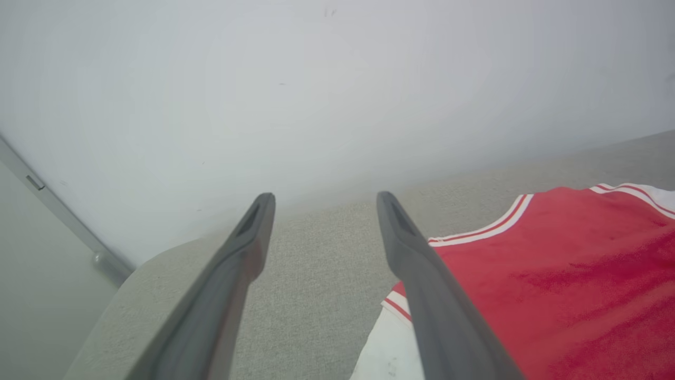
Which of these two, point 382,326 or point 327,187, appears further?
point 327,187

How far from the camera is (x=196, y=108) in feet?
1.541

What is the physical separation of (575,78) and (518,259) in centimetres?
49.7

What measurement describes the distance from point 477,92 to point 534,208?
0.953 feet

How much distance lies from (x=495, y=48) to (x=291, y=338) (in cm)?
56.4

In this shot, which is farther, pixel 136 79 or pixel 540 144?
pixel 540 144

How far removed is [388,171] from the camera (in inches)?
22.94

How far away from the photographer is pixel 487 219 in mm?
317

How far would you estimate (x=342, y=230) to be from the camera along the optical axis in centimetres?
35.7

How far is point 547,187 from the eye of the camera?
0.345 metres

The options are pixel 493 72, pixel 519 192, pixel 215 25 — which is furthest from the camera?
pixel 493 72

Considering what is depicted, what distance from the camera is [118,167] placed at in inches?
20.21

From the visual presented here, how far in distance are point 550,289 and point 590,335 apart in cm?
4.5

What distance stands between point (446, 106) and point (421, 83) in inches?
2.97

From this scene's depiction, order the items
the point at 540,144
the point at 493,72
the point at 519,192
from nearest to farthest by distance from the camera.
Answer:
the point at 519,192, the point at 493,72, the point at 540,144

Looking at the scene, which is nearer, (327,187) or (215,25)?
(215,25)

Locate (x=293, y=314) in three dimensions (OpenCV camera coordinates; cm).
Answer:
(-4.3, 13.4, 26.1)

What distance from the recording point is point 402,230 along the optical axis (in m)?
0.083

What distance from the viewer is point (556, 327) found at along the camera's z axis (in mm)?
193

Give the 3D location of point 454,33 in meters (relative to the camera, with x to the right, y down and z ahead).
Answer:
(0.208, -0.262, 0.446)

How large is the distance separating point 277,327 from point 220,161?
0.380 metres

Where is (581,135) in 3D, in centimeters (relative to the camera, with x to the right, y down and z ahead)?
(57.7, -11.0, 58.3)

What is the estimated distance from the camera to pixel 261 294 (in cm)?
29.1
